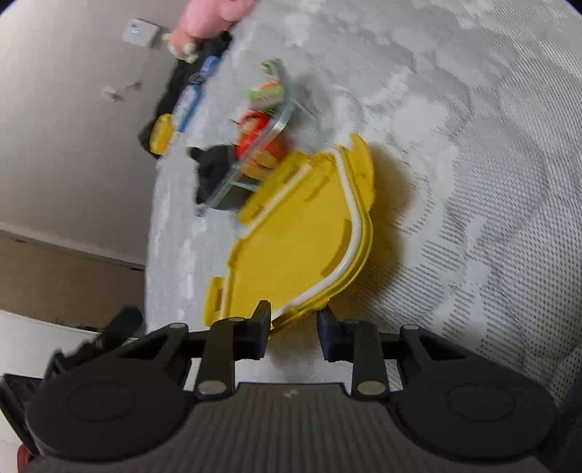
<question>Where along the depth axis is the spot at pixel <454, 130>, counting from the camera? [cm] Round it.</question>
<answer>14</answer>
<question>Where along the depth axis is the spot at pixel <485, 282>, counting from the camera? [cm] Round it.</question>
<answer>12</answer>
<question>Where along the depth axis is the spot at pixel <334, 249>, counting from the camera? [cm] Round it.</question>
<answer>17</answer>
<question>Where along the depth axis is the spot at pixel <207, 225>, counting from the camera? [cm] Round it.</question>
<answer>42</answer>
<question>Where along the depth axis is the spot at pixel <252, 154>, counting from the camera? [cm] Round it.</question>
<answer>24</answer>
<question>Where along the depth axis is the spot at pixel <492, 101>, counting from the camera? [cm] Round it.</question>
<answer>12</answer>
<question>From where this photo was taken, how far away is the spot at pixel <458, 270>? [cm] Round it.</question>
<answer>13</answer>
